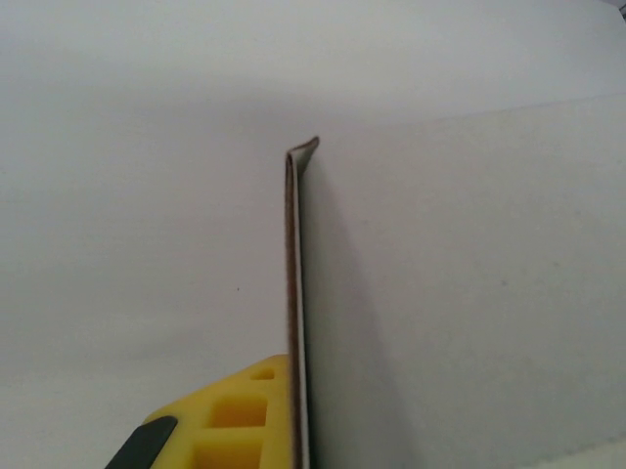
Seen from the camera, the surface at x=282, y=35 lies at a depth of 12 inches.
The z-distance from the camera to the surface at x=106, y=363 is 7 inches.
Of the surface at x=335, y=121 and the surface at x=269, y=244, the one sitting further away is the surface at x=335, y=121.
The distance from the camera to the surface at x=75, y=24 is 10 inches.
The 3D distance between the surface at x=75, y=24 and the surface at x=335, y=121 comes to 7 inches.
